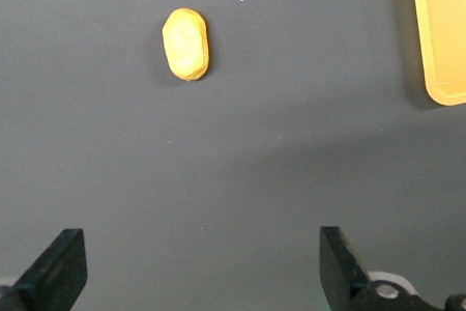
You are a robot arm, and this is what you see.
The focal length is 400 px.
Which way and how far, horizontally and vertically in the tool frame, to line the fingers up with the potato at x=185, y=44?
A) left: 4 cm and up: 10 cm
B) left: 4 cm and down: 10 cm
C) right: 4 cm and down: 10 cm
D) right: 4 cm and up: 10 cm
A)
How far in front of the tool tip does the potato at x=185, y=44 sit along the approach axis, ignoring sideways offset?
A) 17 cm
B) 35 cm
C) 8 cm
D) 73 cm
B)
